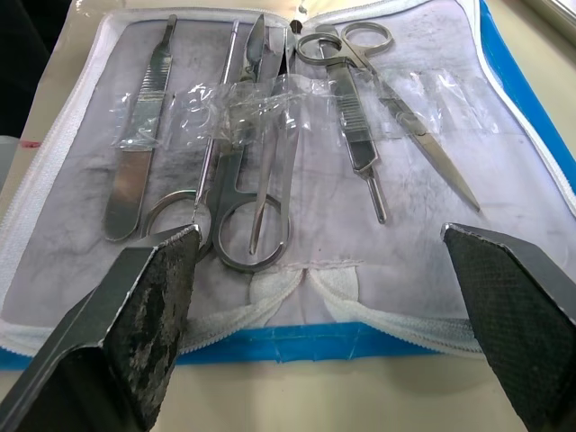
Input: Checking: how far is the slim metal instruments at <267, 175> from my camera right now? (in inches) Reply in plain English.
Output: From where the picture was taken, the slim metal instruments at <267, 175> is about 4.6in away.
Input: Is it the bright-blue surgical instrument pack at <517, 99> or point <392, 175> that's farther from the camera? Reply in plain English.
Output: Of the bright-blue surgical instrument pack at <517, 99> and point <392, 175>, the more distant from the viewpoint is the bright-blue surgical instrument pack at <517, 99>.
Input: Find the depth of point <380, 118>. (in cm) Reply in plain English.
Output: The camera is separated from point <380, 118> by 13.1cm.
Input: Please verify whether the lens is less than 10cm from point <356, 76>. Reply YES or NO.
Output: NO
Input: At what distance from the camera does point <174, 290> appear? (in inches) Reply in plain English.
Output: From the lens, point <174, 290> is about 3.1in away.
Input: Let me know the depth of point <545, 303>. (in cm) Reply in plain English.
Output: Along the camera's viewing axis, point <545, 303> is 6.1cm out.
